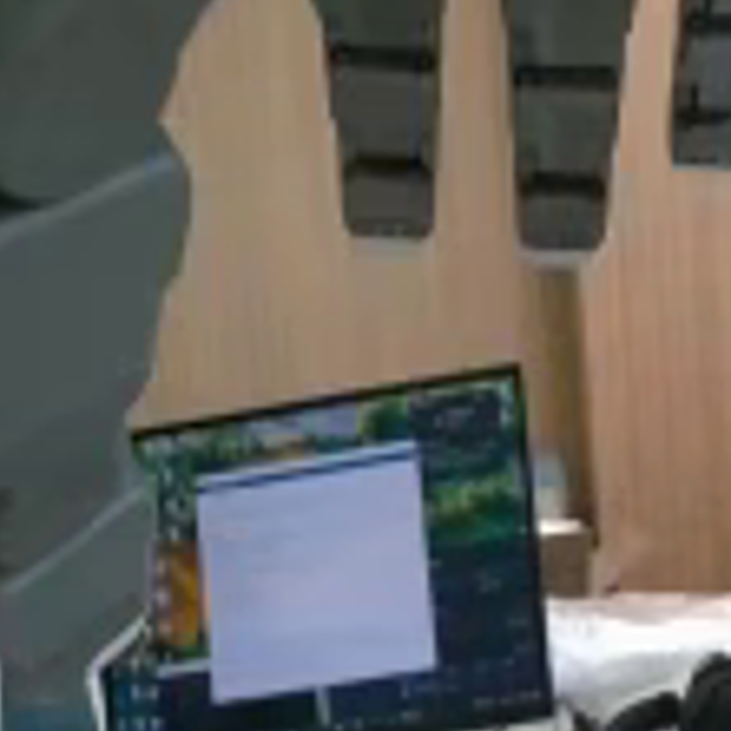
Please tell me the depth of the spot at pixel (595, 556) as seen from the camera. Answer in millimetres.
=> Estimated at 2378 mm.
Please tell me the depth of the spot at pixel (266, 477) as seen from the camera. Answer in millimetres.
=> Estimated at 1146 mm.
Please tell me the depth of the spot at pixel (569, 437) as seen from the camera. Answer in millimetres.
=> Estimated at 2754 mm.
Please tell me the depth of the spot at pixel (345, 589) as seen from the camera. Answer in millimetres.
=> Estimated at 1111 mm.
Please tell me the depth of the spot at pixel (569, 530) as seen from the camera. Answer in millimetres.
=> Estimated at 2413 mm.
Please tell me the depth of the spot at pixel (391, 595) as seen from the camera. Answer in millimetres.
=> Estimated at 1098 mm.
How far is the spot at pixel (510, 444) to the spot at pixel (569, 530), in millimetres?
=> About 1409 mm apart.
